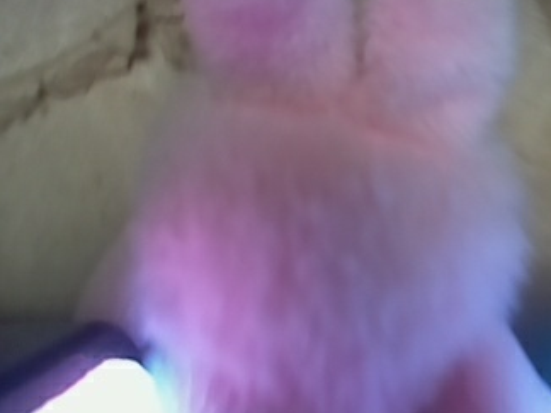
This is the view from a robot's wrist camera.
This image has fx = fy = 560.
Query: The point at column 157, row 301 to the point at column 357, row 89, how far in inches?
Result: Around 1.5 in.
Query: For this image, determine the depth of the point at column 19, row 106. (Unit: inches)
Result: Around 2.8 in.
Query: depth of the point at column 327, row 145
(Unit: inches)
Result: Around 2.8 in.
Query: camera to the point at column 301, row 79 distance pls
(Unit: inches)
Result: Around 2.8 in.
Query: Find the distance between the point at column 357, row 89 and the camera. (Unit: inches)
Result: Around 2.8 in.
